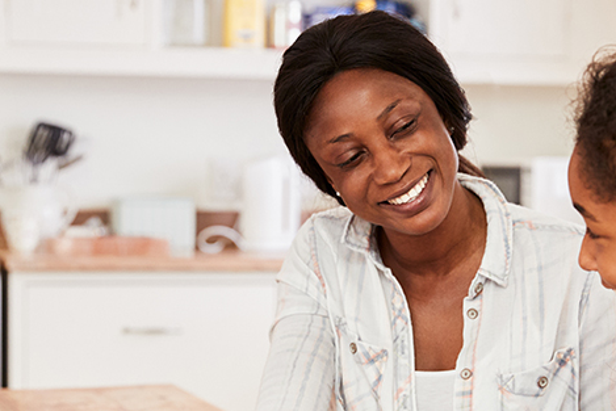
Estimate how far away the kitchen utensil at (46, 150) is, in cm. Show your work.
Endpoints: (58, 125), (29, 182)
Physical size ≈ 21.7 cm
Apparent size = √((58 - 29)² + (182 - 125)²) = 64 px
Focal length ≈ 900 px
Depth = focal length × physical size / apparent size = 900 × 21.7 / 64 = 305.2 cm
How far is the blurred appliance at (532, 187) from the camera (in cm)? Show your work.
Endpoints: (481, 167), (582, 226)
Physical size ≈ 41.2 cm
Apparent size = √((582 - 481)² + (226 - 167)²) = 117 px
Depth = focal length × physical size / apparent size = 900 × 41.2 / 117 = 316.9 cm
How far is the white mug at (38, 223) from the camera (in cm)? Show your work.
Endpoints: (0, 211), (77, 211)
Physical size ≈ 25.2 cm
Apparent size = 77 - 0 = 77 px
Depth = focal length × physical size / apparent size = 900 × 25.2 / 77 = 294.5 cm
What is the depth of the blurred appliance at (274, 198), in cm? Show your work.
Endpoints: (275, 156), (266, 252)
Physical size ≈ 33.0 cm
Apparent size = √((275 - 266)² + (252 - 156)²) = 96 px
Depth = focal length × physical size / apparent size = 900 × 33.0 / 96 = 309.4 cm
